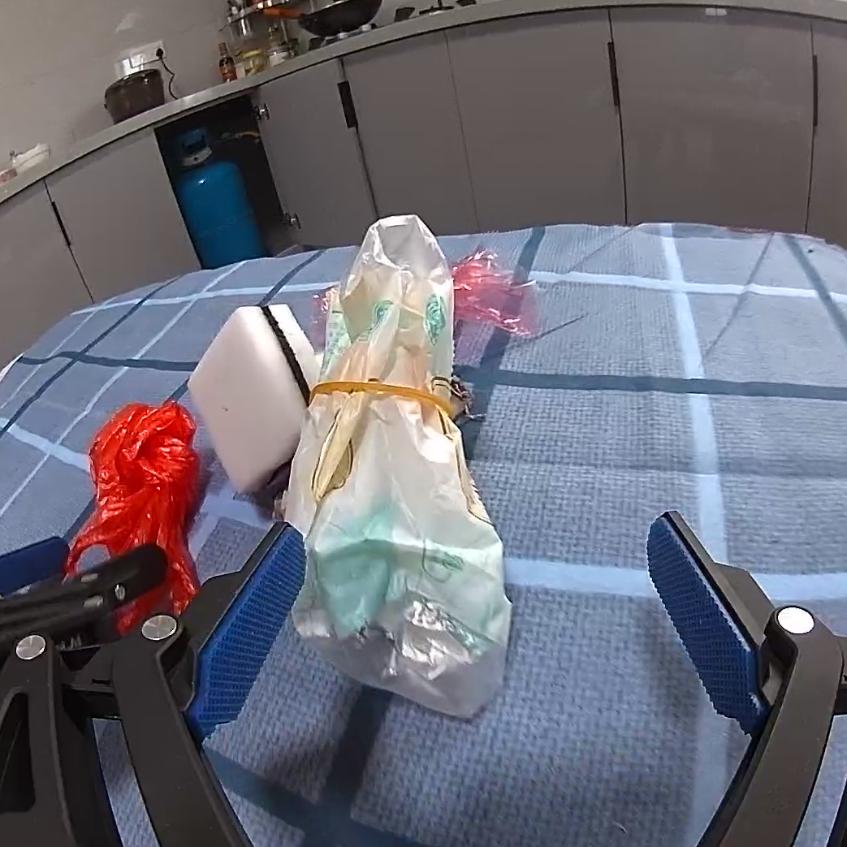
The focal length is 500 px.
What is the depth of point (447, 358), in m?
0.166
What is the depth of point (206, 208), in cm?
152.3
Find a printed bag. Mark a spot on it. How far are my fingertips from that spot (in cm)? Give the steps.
Where the fingertips would meet: pixel (475, 528), depth ≈ 12.9 cm
Printed bag: pixel (397, 507), depth ≈ 13.2 cm
Forward = object depth - fingertip depth = 13.2 - 12.9 = 0.3 cm
Right of the fingertips ≈ -2.1 cm
Down from the fingertips ≈ -0.5 cm
Straight-line distance = √(forward² + right² + down²) = √(0.3² + (-2.1)² + (-0.5)²) = 2.2 cm
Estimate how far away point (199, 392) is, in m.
0.191
